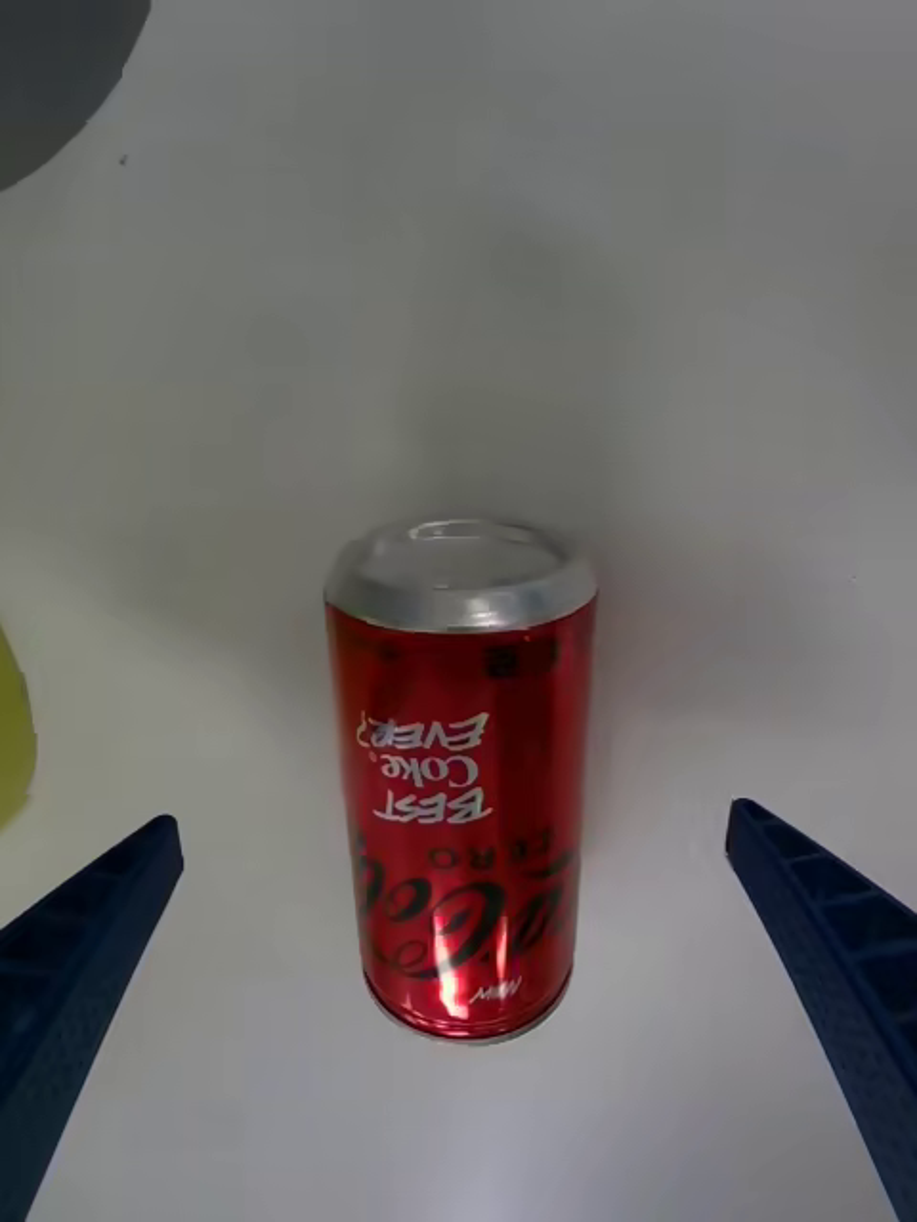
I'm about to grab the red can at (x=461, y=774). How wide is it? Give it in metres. I'd estimate 0.049 m.
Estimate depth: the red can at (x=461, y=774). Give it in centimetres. Depth: 13.6 cm.
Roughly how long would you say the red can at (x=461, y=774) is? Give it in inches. Roughly 4.5 in.
